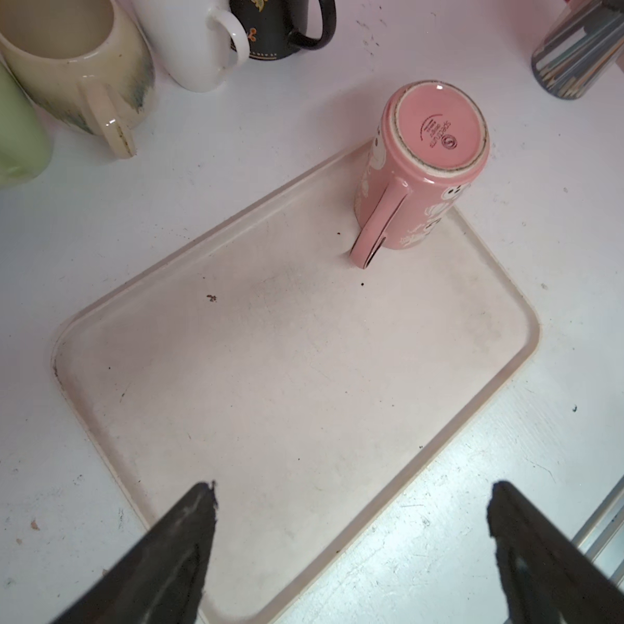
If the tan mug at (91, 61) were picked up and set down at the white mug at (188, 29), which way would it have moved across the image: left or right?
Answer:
right
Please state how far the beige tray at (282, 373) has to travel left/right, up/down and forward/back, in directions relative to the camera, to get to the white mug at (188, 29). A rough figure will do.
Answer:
left 73 mm, up 271 mm, back 23 mm
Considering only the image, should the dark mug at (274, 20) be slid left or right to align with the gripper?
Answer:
right
